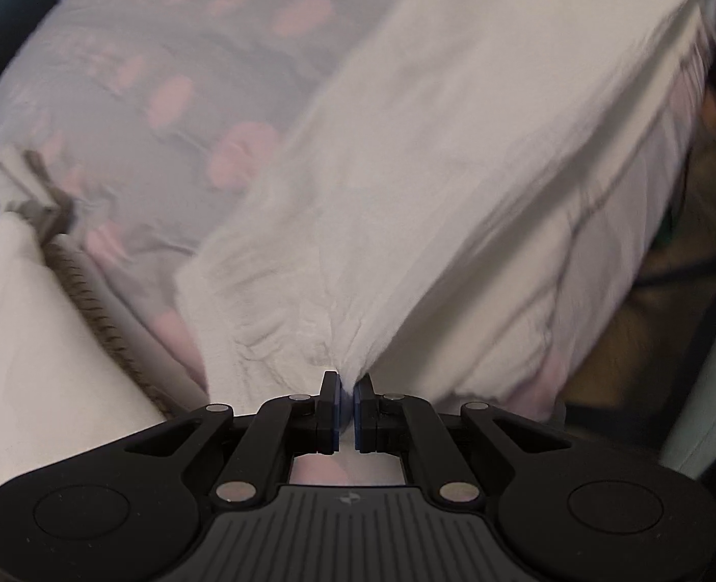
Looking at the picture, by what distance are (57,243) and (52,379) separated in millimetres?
217

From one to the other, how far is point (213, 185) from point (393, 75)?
0.174 meters

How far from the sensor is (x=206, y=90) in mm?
339

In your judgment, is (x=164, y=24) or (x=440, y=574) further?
(x=164, y=24)

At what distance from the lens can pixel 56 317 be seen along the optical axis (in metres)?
0.188

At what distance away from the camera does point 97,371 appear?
0.576 ft

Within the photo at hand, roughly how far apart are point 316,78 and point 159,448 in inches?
12.63

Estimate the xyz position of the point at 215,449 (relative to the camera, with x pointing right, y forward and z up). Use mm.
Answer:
(-32, 78, -36)

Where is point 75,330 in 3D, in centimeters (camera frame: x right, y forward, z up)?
(-17.4, 18.9, -2.4)

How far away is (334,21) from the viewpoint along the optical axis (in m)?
0.319

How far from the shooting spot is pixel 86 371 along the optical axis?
0.565 ft

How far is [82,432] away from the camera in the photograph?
15.4 centimetres

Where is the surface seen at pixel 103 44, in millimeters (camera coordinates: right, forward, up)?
(-456, 469, 448)

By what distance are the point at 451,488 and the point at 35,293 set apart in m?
0.272

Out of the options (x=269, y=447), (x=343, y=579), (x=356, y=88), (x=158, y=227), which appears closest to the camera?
(x=343, y=579)

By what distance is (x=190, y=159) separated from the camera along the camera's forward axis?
32.0 cm

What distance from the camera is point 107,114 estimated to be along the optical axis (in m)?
0.390

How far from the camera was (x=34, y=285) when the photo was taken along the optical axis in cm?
19.6

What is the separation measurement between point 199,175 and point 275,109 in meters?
0.090

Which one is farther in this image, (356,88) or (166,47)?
(166,47)

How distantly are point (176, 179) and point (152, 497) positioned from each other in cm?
32.9

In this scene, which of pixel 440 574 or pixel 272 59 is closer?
pixel 440 574

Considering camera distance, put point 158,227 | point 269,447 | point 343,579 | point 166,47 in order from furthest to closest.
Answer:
1. point 166,47
2. point 158,227
3. point 269,447
4. point 343,579
